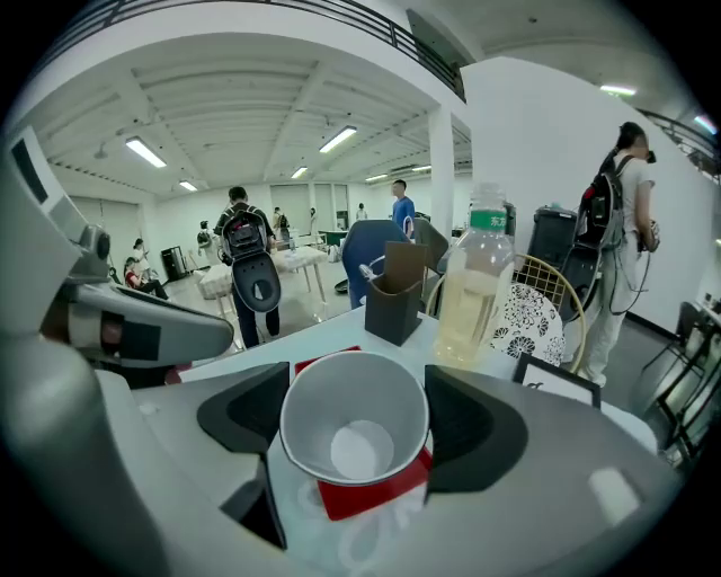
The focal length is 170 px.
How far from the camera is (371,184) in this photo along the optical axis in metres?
5.019

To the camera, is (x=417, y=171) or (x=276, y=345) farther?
(x=417, y=171)

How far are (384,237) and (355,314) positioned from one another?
708mm

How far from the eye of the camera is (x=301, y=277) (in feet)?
11.055

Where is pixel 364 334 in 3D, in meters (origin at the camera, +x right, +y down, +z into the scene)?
(0.010, 0.094, 0.311)

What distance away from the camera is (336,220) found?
531.1 centimetres

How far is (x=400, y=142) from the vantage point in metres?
3.077

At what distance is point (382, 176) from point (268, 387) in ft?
19.039

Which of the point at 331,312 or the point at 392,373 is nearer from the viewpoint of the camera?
the point at 392,373

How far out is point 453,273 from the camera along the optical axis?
188 millimetres

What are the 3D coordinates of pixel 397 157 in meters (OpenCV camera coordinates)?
(1.033, -3.467, 3.977)

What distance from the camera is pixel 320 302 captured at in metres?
2.384

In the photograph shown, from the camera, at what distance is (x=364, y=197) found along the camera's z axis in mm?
5064

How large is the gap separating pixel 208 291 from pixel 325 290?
5.519 feet

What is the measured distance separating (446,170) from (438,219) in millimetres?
642

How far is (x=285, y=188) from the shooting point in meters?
4.713

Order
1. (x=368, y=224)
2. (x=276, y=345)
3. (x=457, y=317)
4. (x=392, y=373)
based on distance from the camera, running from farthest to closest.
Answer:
(x=368, y=224), (x=276, y=345), (x=457, y=317), (x=392, y=373)

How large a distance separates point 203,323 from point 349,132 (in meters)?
3.220

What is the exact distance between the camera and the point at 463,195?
3677 mm

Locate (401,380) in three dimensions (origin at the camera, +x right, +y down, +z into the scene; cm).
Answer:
(2.4, 5.5, 8.7)

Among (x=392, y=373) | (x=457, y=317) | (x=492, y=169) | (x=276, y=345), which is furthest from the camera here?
(x=492, y=169)

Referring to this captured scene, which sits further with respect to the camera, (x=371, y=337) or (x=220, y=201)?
(x=220, y=201)

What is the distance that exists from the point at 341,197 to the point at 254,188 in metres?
2.824
